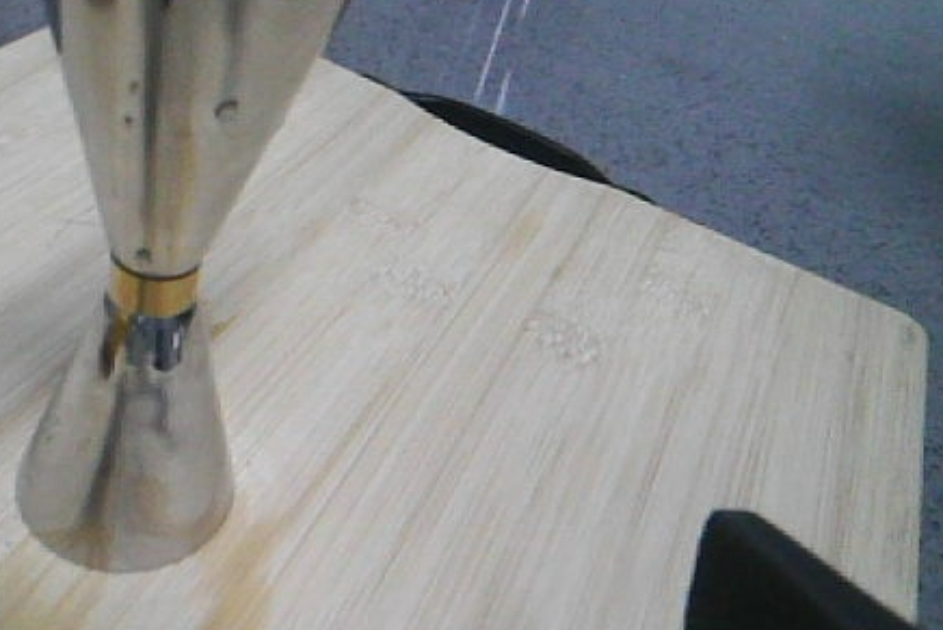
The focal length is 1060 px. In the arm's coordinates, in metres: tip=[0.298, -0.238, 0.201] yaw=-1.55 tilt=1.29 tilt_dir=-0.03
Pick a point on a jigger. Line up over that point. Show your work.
Jigger: at (193, 11)
Going straight down, the gripper lands: below the picture
Gap right in the picture ≈ -0.027 m
Gap up in the picture ≈ 0.045 m
Picture right, in the arm's axes = (cos(yaw), sin(yaw)) = (cos(-1.55), sin(-1.55)) = (0.021, -1.000)
Picture up, in the arm's axes = (-sin(yaw), cos(yaw)) = (1.000, 0.021)
Move = gap right × picture right + gap up × picture up = -0.027 × (0.021, -1.000) + 0.045 × (1.000, 0.021) = (0.044, 0.028) m
Target = tip + move = (0.298, -0.238) + (0.044, 0.028) = (0.342, -0.210) m
Distance to move = √(0.044² + 0.028²) = 0.052 m
Already lined up (within 0.02 m)? 0.052 ≥ 0.02, so no
